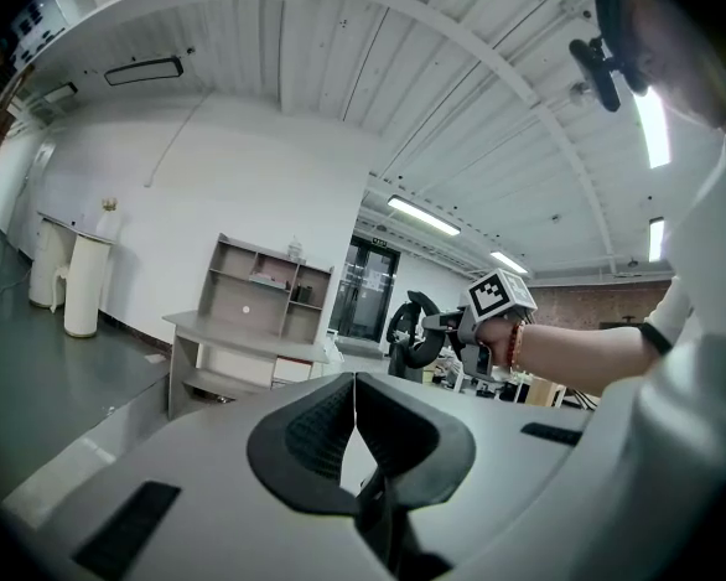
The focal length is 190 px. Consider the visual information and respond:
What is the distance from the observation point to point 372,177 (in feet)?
7.409

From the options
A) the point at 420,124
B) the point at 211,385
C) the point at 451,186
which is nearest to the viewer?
the point at 211,385

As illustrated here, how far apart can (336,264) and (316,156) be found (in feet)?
3.146

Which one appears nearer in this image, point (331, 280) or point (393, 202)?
point (331, 280)

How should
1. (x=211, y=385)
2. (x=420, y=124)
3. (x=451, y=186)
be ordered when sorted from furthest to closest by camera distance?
(x=451, y=186) > (x=420, y=124) > (x=211, y=385)

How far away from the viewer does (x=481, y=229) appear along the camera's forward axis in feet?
9.386

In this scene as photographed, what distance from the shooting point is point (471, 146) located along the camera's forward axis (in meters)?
1.421

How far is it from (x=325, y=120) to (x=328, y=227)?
3.655 ft

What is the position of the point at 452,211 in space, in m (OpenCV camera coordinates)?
(1.389, -1.204, 2.593)

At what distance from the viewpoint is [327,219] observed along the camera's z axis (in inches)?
54.76

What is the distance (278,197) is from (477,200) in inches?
95.87

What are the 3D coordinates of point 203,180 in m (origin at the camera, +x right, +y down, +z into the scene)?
(-1.233, -0.859, 1.031)

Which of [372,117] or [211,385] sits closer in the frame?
[211,385]

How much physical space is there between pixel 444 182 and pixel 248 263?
234.2 centimetres

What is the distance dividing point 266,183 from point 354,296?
313.6 cm

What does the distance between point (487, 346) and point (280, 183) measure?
1.591m

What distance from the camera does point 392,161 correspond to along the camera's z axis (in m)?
1.922

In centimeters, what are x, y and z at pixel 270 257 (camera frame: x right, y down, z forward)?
(-67.2, -24.3, 125.5)

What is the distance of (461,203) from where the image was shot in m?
2.355

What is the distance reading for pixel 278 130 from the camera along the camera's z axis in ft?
3.993

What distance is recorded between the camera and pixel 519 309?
0.213 metres

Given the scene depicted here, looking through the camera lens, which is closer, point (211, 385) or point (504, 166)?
point (211, 385)

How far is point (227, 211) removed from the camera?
1120mm
